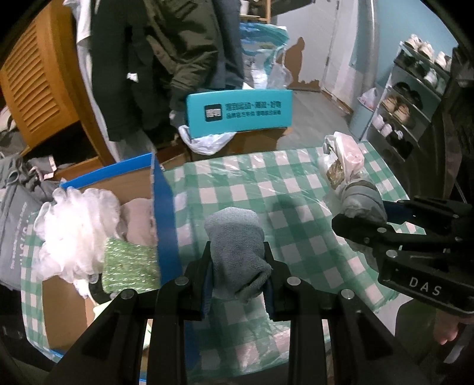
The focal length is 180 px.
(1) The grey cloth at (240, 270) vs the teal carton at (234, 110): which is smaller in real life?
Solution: The grey cloth
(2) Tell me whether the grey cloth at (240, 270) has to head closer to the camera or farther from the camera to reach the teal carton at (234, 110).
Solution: Farther
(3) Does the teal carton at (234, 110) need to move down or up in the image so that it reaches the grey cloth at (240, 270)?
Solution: Down
